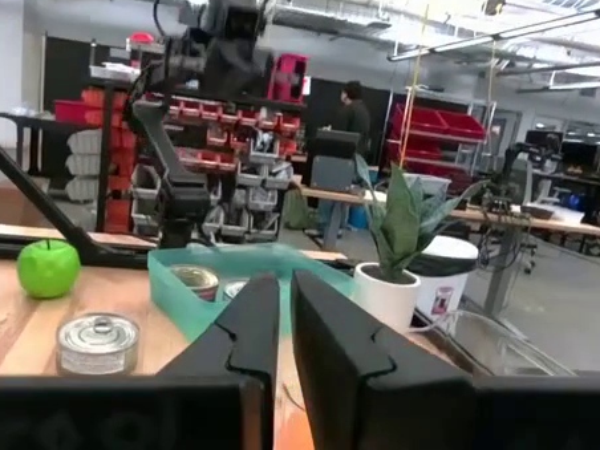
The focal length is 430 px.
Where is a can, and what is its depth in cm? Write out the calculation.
Location: (98, 337)
Edges: (57, 344), (137, 344)
Span in pixels = 137 - 57 = 80 px
Real span ≈ 7.7 cm
Distance from the camera = focal length · real span / span in pixels = 430 · 7.7 / 80 = 41.4 cm
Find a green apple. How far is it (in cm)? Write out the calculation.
Location: (48, 258)
Edges: (49, 240), (49, 298)
Span in pixels = 298 - 240 = 58 px
Real span ≈ 7.6 cm
Distance from the camera = focal length · real span / span in pixels = 430 · 7.6 / 58 = 56.3 cm
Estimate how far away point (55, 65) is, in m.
3.746
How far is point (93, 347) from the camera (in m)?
0.426
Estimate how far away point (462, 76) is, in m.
4.951
